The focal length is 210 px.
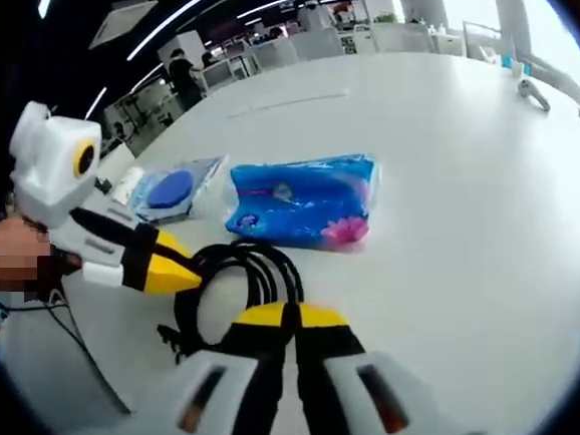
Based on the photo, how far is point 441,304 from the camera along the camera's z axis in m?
0.105

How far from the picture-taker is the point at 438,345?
0.089m

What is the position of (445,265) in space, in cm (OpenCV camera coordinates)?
(11.2, 3.5, 12.0)

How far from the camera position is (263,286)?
0.157 meters

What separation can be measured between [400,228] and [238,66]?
353.0 centimetres

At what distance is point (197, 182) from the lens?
0.904ft

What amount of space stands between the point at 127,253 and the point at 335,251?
6.19 inches

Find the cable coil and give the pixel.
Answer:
(244, 274)

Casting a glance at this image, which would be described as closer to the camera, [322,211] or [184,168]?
[322,211]

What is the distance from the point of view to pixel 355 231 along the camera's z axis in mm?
149

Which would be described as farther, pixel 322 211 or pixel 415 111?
pixel 415 111

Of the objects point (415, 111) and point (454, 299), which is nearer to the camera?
point (454, 299)

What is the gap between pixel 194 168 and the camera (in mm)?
310

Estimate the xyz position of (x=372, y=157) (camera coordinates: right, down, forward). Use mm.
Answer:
(92, -66, 215)

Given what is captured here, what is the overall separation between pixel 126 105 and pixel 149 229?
593.8cm

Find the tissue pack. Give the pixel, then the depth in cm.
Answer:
(303, 204), 18.6 cm

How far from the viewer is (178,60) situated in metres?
2.345

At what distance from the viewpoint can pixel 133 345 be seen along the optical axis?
0.480 ft

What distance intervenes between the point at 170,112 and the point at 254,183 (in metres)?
4.419
